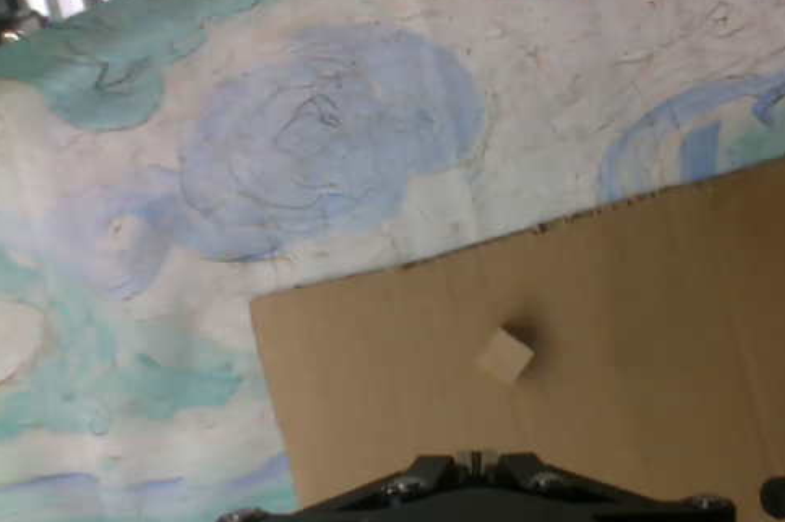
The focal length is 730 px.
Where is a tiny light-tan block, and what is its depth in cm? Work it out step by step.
Position in the image: (505, 357)
Opposite edges: (487, 346), (522, 370)
Size in the image = √((522 − 487)² + (370 − 346)²) = 42 px
Real size ≈ 2.0 cm
Depth = focal length × real size ÷ size in the image = 730 × 2.0 ÷ 42 = 34.8 cm
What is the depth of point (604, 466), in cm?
36.0
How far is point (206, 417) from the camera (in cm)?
37.0
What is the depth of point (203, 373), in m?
0.369
